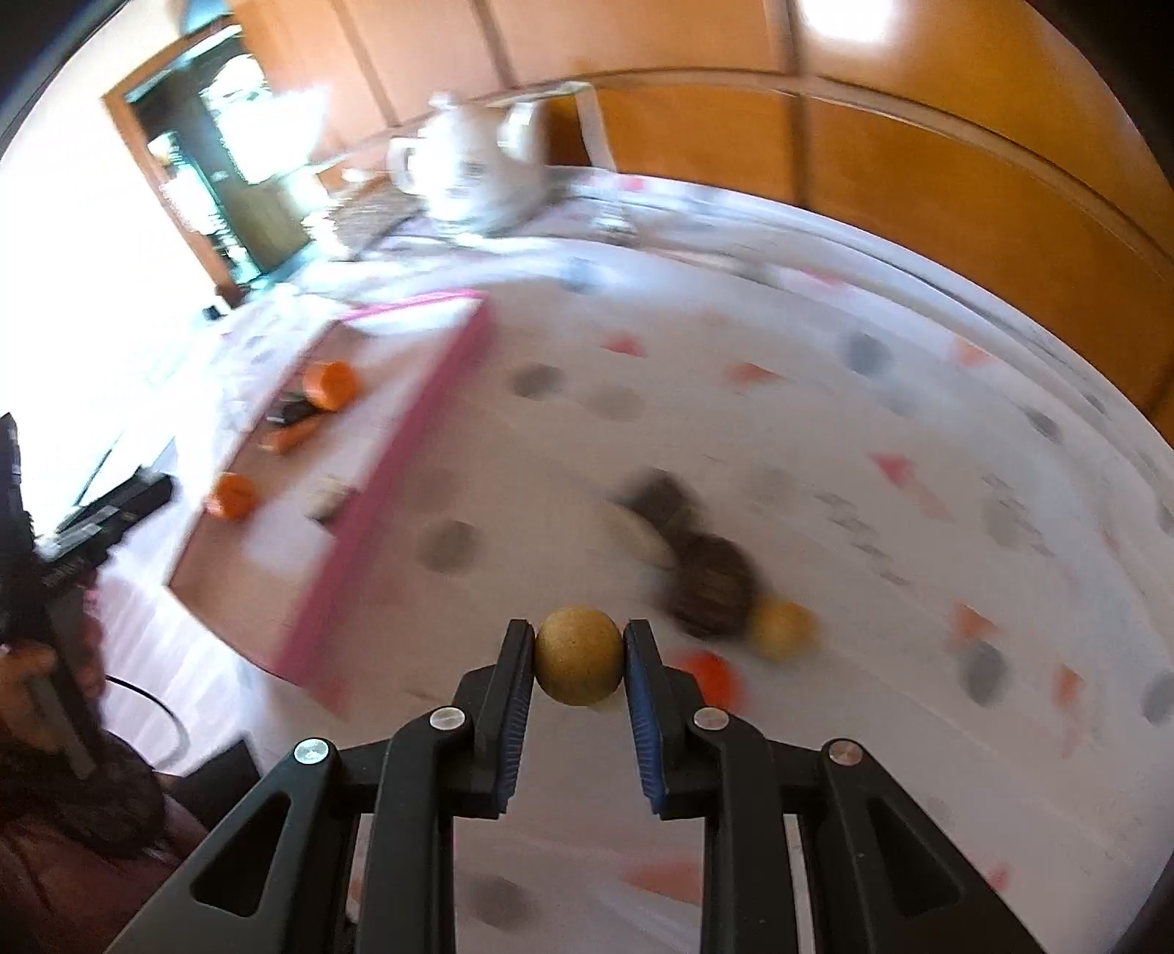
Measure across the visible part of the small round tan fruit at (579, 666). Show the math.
Real size ≈ 2.7 cm
Endpoints: (579, 605), (579, 706)
Apparent size = 706 - 605 = 101 px
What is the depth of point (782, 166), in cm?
28.8
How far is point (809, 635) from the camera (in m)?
0.158
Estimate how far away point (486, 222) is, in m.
0.428
